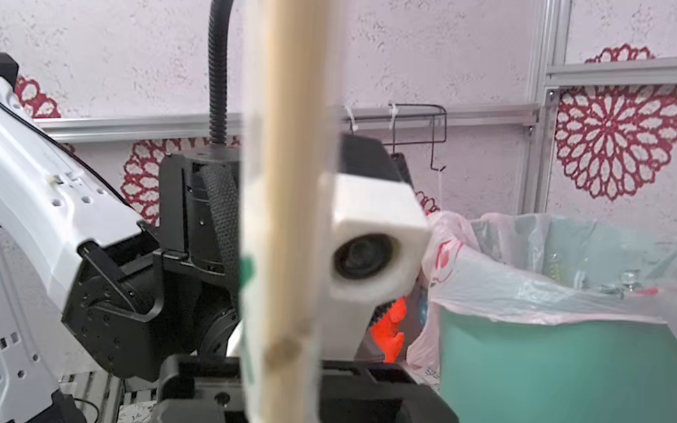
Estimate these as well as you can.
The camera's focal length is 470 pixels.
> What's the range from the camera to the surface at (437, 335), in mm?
The depth is 521mm.
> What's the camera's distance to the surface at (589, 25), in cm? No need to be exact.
About 79cm from the camera.
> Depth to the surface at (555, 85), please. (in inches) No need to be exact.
Estimated at 33in.
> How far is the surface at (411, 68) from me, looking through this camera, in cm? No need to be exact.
Approximately 79cm.
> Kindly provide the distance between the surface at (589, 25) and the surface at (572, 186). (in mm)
Best guess: 232mm.
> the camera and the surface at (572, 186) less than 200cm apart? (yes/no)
yes
